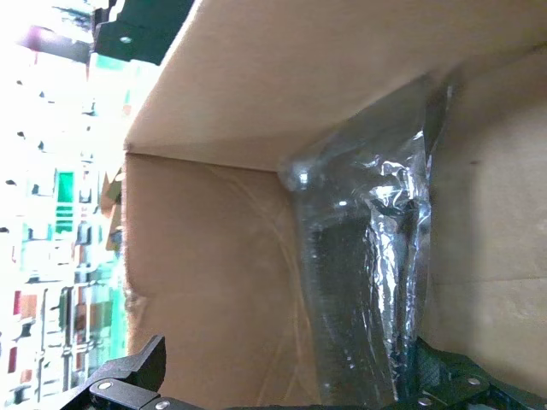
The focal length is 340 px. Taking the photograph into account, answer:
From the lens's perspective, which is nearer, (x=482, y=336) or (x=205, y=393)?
(x=482, y=336)

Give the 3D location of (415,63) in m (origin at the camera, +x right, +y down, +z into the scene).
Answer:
(0.075, -0.073, 0.173)

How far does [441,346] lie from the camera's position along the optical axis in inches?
8.01

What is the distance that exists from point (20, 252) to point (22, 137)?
1921 millimetres

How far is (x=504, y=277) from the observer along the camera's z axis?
0.584ft

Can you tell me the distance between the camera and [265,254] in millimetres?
284

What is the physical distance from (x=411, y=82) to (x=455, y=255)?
0.346ft

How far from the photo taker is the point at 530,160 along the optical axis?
0.172 metres

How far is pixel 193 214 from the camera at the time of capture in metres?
0.255

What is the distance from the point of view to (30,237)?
5.532 meters

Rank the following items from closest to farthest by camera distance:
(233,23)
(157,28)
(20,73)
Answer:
(233,23) < (157,28) < (20,73)

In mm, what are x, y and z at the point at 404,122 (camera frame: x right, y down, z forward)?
(82, -50, 206)

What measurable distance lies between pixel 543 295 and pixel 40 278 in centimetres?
678.6

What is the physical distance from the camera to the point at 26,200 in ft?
18.220

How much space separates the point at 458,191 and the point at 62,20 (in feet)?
24.988

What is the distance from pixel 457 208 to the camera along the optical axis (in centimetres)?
20.0

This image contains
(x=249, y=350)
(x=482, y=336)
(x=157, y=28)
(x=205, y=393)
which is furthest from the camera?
(x=157, y=28)

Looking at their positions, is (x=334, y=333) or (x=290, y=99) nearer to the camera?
(x=290, y=99)

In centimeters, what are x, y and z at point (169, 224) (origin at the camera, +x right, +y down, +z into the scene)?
(-7.3, 1.5, 24.1)

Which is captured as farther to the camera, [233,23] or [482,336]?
[482,336]

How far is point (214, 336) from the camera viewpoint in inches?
9.45

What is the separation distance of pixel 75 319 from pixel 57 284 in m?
0.671

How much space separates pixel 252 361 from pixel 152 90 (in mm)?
201
